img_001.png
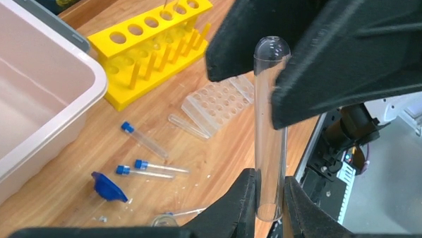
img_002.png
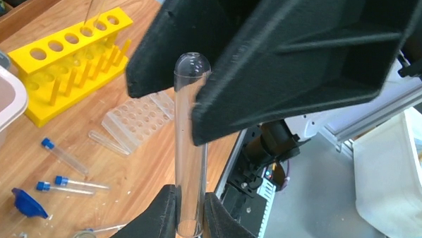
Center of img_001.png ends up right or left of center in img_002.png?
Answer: left
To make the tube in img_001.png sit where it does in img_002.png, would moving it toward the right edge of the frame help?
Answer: no
